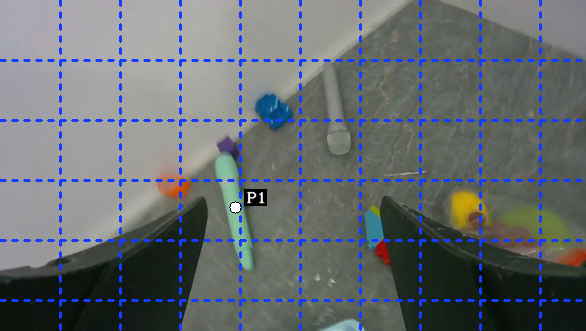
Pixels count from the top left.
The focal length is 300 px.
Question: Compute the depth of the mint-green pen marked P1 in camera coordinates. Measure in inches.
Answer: 22 in

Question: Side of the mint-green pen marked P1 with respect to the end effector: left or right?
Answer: Left

